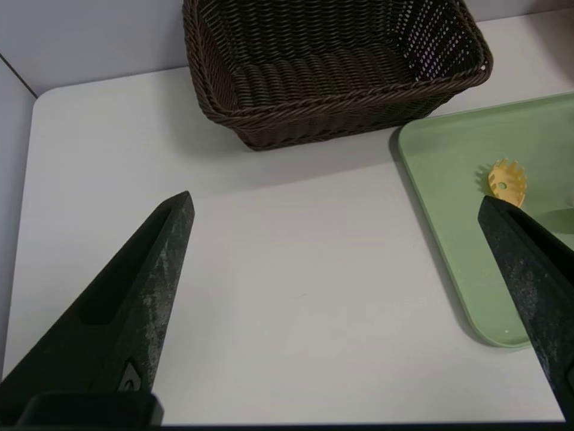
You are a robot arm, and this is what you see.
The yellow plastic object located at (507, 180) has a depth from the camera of 426 mm.
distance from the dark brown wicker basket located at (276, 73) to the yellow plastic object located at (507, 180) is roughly 308 mm
